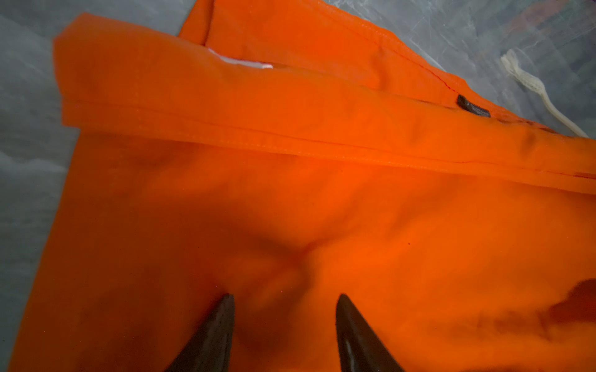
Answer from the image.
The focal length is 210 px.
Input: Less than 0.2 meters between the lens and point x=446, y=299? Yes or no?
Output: yes
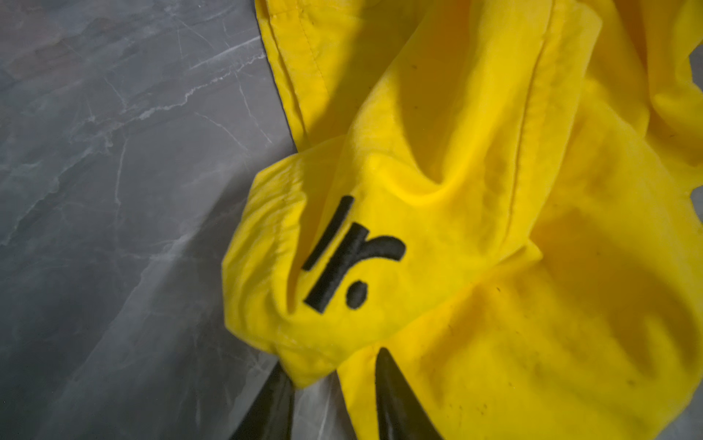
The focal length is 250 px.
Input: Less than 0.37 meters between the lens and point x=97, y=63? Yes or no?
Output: yes
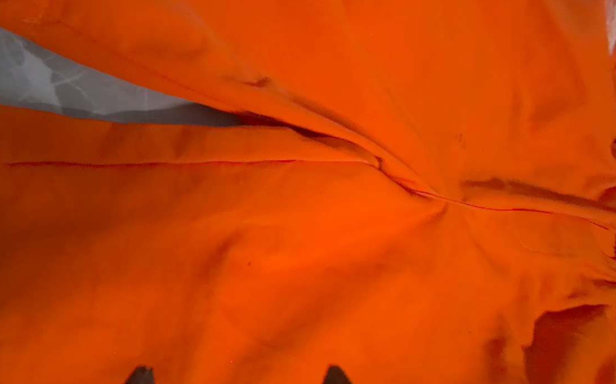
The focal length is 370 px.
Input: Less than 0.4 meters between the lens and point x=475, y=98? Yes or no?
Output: yes
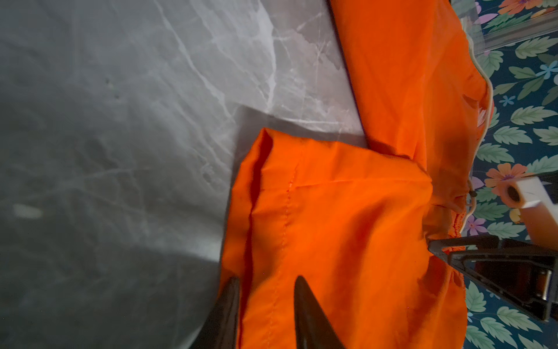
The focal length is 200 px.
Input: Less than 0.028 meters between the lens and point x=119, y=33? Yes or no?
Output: no
